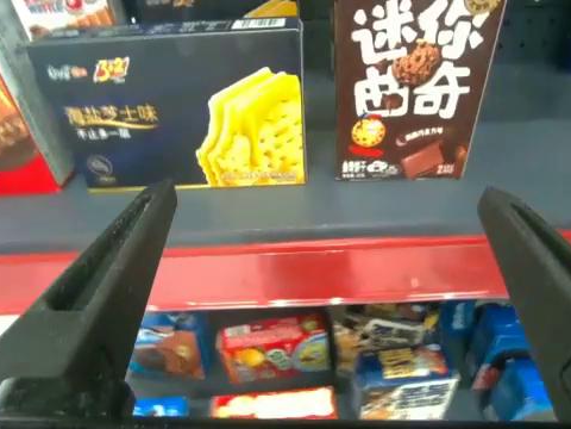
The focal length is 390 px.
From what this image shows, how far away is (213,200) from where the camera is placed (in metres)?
0.273

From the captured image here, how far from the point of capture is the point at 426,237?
0.240 metres

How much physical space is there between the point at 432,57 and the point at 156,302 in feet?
0.737

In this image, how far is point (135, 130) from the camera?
257mm

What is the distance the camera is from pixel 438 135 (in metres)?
0.255

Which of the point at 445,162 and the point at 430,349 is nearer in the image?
the point at 445,162

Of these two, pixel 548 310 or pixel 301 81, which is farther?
pixel 301 81

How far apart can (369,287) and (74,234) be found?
192 millimetres

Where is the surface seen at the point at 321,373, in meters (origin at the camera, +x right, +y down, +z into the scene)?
(0.052, 0.224, 0.548)

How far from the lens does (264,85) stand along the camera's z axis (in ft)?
0.773

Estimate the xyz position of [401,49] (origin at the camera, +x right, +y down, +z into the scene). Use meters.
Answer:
(0.066, -0.094, 0.223)

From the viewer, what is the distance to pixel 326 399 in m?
0.458

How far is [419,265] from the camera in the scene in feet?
0.785

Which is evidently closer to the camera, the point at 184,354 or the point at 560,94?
the point at 560,94

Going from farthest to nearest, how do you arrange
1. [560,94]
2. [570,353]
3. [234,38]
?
1. [560,94]
2. [234,38]
3. [570,353]

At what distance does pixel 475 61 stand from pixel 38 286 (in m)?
0.300

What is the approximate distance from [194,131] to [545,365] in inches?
8.78

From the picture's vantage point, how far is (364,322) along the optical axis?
1.570 feet

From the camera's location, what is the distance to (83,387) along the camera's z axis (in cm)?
7.1

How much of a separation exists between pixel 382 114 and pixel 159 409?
42.7cm

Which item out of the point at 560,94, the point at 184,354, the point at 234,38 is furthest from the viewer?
the point at 184,354

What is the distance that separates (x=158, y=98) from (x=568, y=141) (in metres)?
0.319

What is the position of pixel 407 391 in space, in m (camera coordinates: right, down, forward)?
(0.134, 0.193, 0.422)
